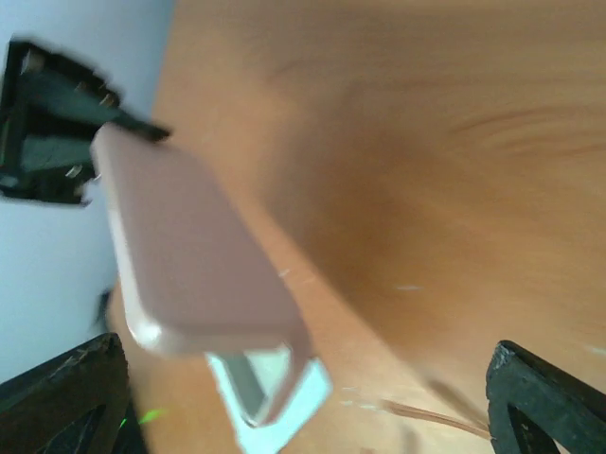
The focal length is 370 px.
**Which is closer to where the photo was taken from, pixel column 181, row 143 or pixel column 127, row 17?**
pixel column 181, row 143

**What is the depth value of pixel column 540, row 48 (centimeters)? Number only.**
16.6

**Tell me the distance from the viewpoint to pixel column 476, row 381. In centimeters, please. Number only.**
17.8

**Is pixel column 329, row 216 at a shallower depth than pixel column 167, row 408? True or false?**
true

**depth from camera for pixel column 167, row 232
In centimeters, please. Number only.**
15.7

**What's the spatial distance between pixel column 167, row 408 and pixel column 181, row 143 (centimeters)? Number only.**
32.9

